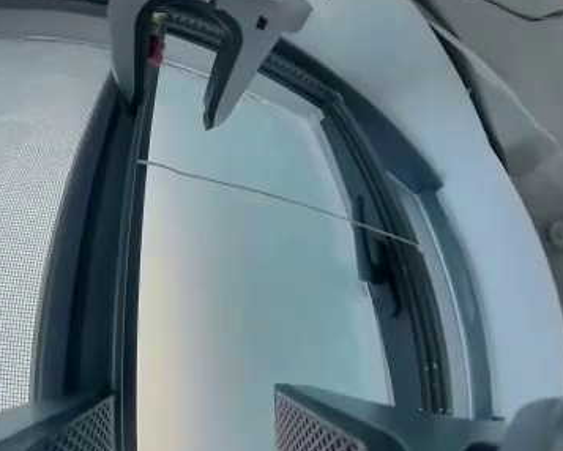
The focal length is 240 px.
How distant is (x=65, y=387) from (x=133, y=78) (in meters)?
0.188

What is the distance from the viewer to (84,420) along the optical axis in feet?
0.122

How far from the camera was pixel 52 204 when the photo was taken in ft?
0.455

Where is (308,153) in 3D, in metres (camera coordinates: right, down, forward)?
(0.052, -0.133, 0.468)

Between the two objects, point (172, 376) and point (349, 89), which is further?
point (349, 89)

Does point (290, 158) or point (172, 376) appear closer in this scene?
point (172, 376)

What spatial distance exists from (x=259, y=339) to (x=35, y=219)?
0.222 metres

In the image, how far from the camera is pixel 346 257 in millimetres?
366

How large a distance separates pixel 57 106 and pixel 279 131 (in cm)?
35.3

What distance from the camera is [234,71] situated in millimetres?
169

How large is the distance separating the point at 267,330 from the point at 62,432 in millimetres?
197

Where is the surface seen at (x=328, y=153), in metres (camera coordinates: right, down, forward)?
(0.097, -0.144, 0.508)

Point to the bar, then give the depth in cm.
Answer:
(133, 289), 8.5 cm

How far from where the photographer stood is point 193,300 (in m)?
0.180

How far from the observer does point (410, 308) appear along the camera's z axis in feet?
1.082

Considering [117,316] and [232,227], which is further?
[232,227]

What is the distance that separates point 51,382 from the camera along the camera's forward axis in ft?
0.147

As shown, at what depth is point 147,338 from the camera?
0.455 feet
